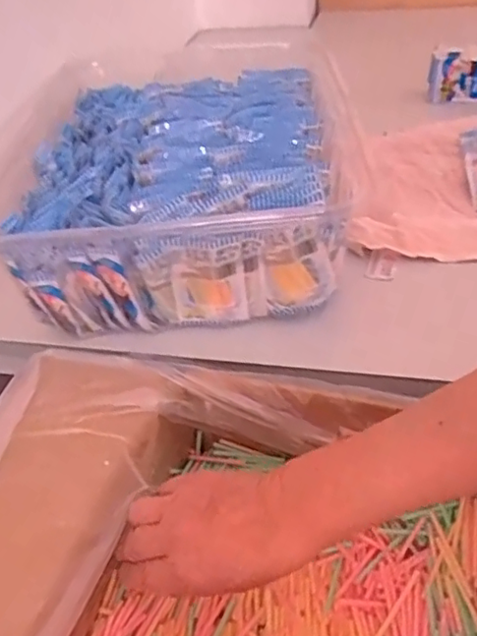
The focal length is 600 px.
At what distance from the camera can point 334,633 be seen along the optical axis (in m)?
0.42

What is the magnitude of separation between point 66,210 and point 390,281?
1.046 feet

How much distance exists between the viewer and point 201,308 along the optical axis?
0.54 m

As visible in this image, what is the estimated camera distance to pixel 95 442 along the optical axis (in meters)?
0.44

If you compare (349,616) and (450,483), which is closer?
(450,483)

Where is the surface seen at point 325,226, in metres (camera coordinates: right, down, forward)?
(0.071, -0.075, 0.485)

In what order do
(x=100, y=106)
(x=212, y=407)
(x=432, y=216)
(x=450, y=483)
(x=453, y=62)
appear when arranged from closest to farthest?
(x=450, y=483) → (x=212, y=407) → (x=432, y=216) → (x=100, y=106) → (x=453, y=62)

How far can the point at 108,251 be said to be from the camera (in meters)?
0.50

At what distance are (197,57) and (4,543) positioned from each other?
2.295ft

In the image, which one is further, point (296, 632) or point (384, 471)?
point (296, 632)

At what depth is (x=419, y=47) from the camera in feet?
4.14

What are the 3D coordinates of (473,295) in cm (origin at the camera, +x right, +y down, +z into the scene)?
(22.8, -2.2, 57.4)

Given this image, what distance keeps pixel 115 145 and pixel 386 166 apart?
31.0 centimetres

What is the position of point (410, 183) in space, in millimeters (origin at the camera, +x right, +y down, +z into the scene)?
(201, -158, 696)

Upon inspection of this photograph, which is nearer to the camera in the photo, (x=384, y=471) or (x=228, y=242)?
(x=384, y=471)

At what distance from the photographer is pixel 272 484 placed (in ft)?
1.24

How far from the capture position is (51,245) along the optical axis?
1.629ft

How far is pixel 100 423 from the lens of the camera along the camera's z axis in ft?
1.50

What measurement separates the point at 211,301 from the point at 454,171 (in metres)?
0.35

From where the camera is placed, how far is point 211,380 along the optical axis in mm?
487

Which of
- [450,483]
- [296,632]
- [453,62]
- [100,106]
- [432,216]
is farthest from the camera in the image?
[453,62]

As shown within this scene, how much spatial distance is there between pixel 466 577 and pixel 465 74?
757 millimetres

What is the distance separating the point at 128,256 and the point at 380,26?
107.5cm
